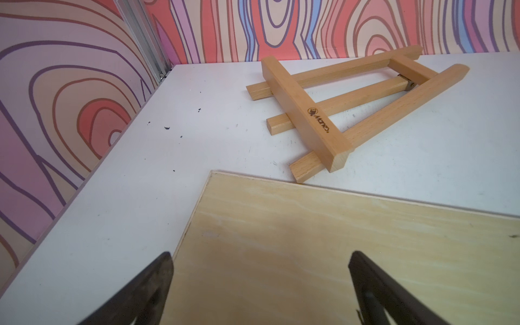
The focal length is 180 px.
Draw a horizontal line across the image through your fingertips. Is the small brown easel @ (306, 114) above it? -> Yes
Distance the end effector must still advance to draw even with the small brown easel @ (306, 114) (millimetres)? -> 127 millimetres
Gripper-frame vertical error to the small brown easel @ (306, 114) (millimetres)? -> Up 42 millimetres
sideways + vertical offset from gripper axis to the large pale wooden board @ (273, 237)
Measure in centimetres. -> Right 1.1 centimetres and down 3.8 centimetres
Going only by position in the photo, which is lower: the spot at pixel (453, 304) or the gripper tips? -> The spot at pixel (453, 304)
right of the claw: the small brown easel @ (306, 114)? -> Yes
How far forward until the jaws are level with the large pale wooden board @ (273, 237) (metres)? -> 0.049 metres
